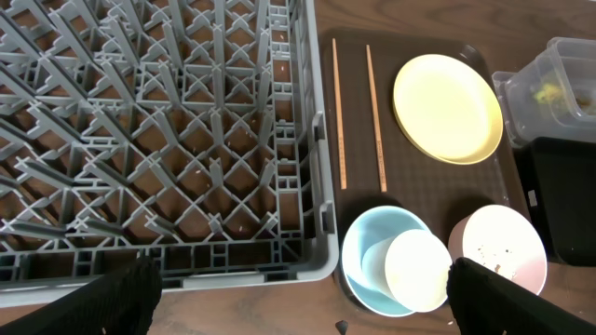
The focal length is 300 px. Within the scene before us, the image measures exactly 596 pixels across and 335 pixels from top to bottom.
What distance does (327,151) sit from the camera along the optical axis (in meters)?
0.304

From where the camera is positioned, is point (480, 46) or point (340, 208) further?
point (480, 46)

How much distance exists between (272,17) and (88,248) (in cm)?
37.6

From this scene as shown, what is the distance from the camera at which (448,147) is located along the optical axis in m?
0.451

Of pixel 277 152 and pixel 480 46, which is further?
pixel 480 46

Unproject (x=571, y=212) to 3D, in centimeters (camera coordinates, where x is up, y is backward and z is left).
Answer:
(-6.4, -43.0, -39.0)

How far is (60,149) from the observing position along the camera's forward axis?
0.333m

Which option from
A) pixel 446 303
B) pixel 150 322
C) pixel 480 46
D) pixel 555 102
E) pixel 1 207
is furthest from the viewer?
pixel 480 46

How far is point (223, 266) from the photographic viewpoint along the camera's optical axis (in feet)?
1.083

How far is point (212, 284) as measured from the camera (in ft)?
0.809

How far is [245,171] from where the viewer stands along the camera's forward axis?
37.3cm

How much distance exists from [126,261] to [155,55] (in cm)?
25.5

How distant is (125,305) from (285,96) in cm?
35.4

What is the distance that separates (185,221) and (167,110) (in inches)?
5.48

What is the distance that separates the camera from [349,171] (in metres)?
0.409

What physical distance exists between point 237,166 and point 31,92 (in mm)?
245

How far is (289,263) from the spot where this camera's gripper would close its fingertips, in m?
0.259

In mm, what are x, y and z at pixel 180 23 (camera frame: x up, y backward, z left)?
(190, -394, 158)

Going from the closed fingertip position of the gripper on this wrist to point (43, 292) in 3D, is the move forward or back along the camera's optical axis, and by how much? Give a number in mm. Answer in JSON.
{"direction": "forward", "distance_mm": 127}

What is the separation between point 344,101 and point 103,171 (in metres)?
0.312

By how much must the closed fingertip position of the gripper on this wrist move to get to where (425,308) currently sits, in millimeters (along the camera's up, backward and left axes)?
(-100, -190, -120)

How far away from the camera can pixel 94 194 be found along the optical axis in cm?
33.0

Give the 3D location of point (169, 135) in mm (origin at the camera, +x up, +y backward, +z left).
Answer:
(37, -345, 149)

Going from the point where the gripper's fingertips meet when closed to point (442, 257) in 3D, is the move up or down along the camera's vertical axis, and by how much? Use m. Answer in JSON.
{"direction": "down", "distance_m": 0.056}

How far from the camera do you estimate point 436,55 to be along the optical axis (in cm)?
48.0

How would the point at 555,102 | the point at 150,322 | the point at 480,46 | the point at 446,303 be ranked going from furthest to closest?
the point at 480,46 → the point at 555,102 → the point at 446,303 → the point at 150,322
